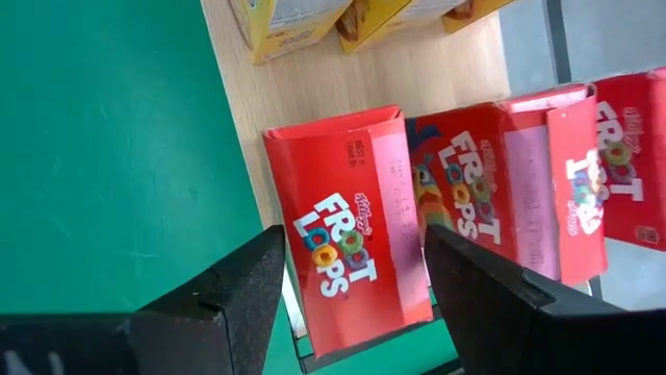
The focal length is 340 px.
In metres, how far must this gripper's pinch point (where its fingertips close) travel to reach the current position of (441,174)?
0.062

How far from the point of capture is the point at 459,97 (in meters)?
0.239

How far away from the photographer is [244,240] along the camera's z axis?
0.360 meters

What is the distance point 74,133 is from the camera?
31.1 cm

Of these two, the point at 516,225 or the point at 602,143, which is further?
the point at 602,143

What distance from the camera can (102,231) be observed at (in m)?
0.326

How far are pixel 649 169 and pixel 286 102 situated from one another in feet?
0.586

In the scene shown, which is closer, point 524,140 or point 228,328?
point 228,328

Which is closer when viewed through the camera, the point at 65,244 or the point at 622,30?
the point at 65,244

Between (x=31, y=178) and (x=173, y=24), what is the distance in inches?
7.59

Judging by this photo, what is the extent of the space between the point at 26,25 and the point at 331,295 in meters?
0.372

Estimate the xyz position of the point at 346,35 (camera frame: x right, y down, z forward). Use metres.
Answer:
(0.008, -0.090, 0.203)

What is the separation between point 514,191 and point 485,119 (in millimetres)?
27

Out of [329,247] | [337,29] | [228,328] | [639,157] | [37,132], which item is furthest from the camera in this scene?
[37,132]

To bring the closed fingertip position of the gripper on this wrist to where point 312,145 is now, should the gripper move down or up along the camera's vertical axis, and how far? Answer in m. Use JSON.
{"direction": "up", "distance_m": 0.030}

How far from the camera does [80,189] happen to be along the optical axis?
317mm

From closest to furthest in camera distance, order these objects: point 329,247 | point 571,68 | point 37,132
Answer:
1. point 329,247
2. point 37,132
3. point 571,68

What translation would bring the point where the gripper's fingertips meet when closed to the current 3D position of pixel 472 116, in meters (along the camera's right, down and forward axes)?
(0.041, -0.044, 0.014)

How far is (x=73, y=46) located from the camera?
0.303m

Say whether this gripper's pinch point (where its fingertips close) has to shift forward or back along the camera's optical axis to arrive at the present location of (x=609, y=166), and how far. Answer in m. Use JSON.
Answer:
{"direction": "forward", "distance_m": 0.038}

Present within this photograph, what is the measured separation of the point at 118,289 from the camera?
0.335 m

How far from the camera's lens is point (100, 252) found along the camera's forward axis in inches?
12.89

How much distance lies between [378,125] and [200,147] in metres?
0.284

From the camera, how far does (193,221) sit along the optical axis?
346 millimetres

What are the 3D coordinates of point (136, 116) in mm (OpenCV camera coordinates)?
(-187, -67, 322)

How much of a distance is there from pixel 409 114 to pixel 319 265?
16.2 centimetres

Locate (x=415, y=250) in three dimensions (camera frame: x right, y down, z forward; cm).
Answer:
(2.5, 1.9, 10.3)
